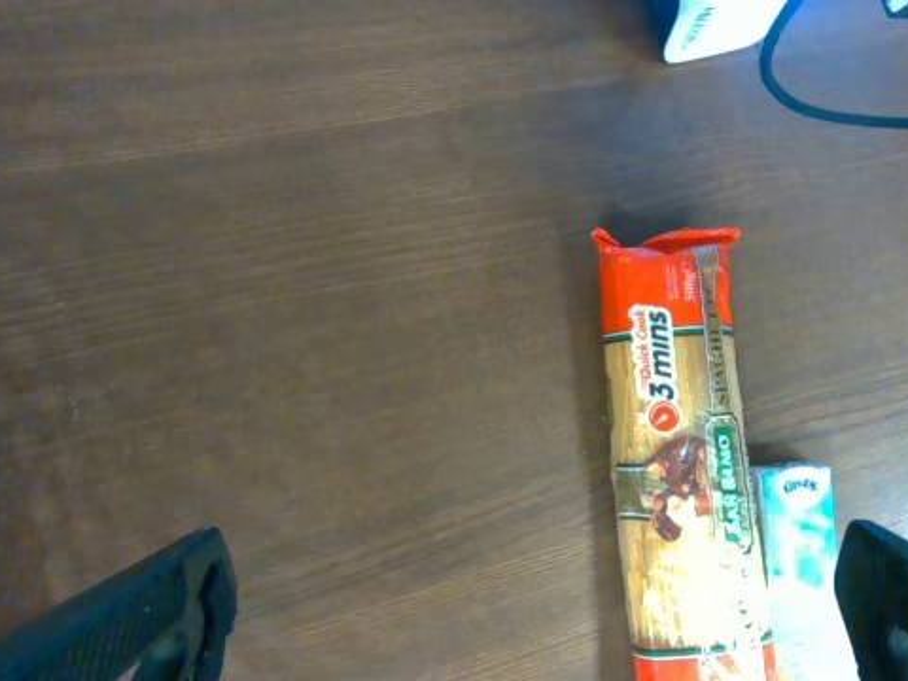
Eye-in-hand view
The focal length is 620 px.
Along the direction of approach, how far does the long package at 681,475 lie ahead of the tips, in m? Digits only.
0.212

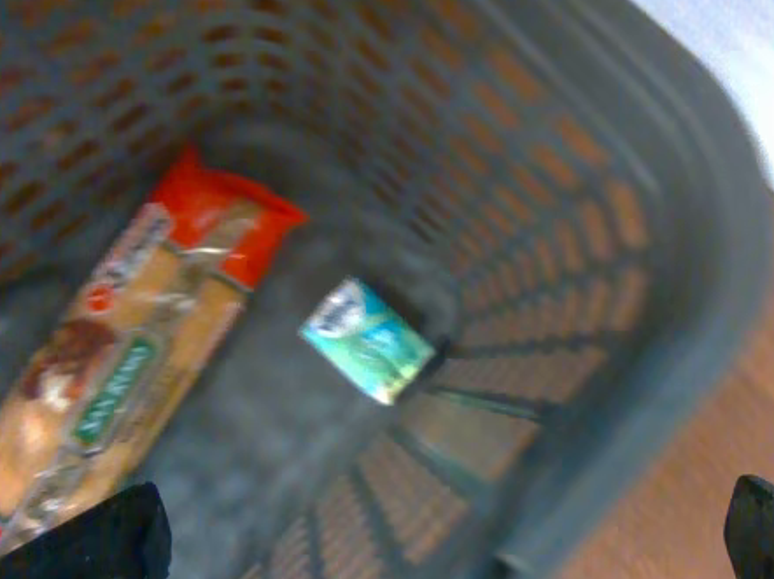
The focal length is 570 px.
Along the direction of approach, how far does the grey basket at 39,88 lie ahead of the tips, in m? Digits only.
0.223

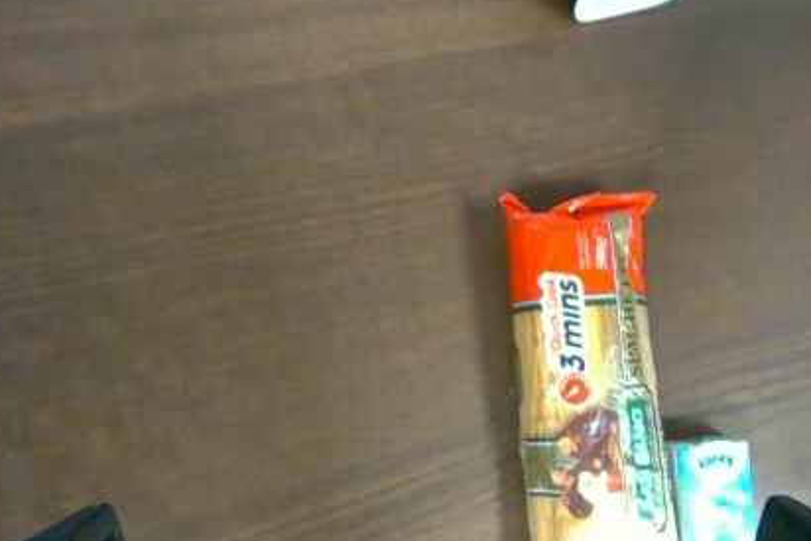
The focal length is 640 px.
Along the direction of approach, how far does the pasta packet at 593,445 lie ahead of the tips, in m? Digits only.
0.213

